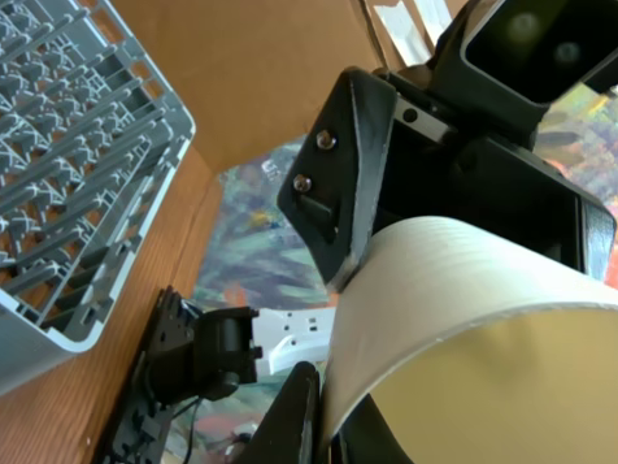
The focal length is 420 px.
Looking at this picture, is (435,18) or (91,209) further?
(435,18)

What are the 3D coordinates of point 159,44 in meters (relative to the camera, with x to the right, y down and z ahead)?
(-0.285, -0.357, 0.811)

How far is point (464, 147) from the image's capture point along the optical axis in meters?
0.17

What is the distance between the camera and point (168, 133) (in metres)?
0.72

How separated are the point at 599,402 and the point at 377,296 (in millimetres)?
68

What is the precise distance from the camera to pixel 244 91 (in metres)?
0.86

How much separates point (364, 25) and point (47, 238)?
63.9 cm

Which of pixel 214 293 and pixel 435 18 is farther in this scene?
pixel 214 293

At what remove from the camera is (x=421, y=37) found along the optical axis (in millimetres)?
797

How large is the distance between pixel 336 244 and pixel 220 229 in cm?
95.7

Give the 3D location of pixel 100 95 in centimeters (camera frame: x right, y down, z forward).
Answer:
(-32.2, -21.1, 66.2)

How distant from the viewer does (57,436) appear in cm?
40.5

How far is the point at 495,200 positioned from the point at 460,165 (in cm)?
2.2

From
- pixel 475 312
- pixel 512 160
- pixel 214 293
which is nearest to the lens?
pixel 475 312

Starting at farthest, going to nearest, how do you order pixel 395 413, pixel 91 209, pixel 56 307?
1. pixel 91 209
2. pixel 56 307
3. pixel 395 413

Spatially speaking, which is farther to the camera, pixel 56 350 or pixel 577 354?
pixel 56 350

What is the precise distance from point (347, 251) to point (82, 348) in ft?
1.05

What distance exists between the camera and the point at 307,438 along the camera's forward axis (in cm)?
6.4

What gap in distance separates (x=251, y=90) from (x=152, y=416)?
62.6 cm

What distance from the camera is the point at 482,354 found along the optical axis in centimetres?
12.3

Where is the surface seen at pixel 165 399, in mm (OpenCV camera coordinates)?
(-162, 190, 482)

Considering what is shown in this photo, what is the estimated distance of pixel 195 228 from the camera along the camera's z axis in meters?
0.79

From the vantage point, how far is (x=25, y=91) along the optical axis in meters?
0.52
